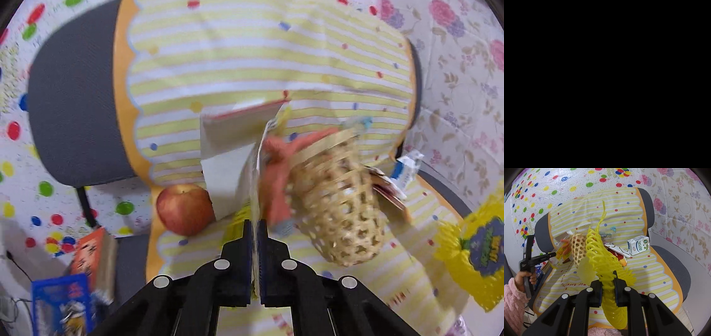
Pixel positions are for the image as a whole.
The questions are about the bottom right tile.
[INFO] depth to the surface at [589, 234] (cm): 11.2
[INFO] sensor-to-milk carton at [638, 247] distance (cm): 34.9
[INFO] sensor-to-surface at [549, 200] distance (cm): 37.0
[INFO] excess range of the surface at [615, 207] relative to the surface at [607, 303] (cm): 26.4
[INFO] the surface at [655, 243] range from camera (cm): 66.3
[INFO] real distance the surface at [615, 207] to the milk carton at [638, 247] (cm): 23.0
